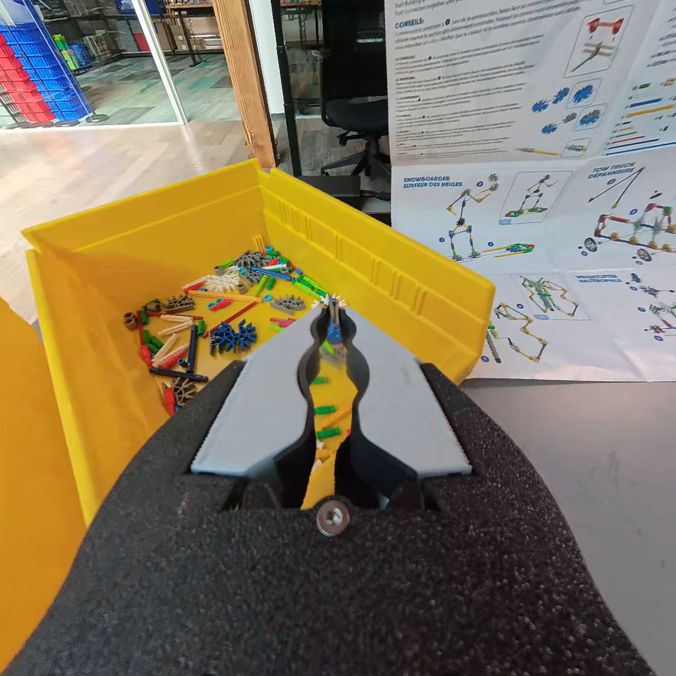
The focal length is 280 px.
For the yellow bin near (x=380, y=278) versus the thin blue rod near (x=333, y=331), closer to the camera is the thin blue rod.
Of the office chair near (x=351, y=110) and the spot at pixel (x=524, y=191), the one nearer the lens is the spot at pixel (x=524, y=191).
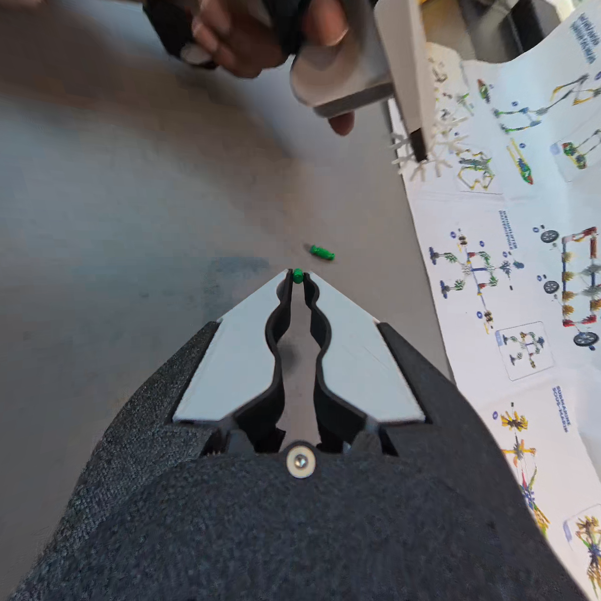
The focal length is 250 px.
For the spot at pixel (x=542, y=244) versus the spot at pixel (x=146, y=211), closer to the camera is the spot at pixel (x=146, y=211).
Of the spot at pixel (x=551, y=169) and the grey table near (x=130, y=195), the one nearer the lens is the grey table near (x=130, y=195).
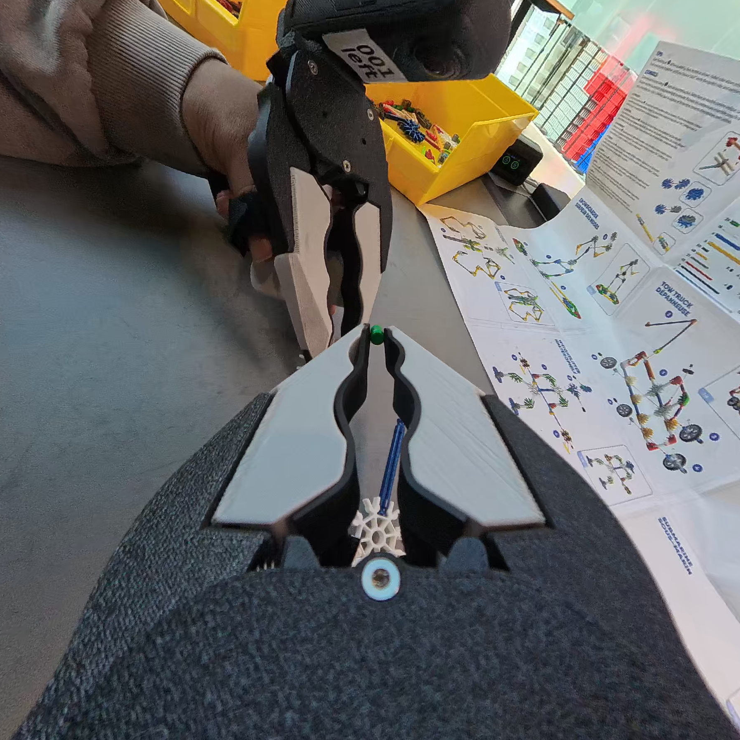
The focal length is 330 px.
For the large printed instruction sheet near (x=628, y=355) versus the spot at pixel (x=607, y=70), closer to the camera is the large printed instruction sheet near (x=628, y=355).
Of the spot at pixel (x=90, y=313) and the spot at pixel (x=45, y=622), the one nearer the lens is the spot at pixel (x=45, y=622).
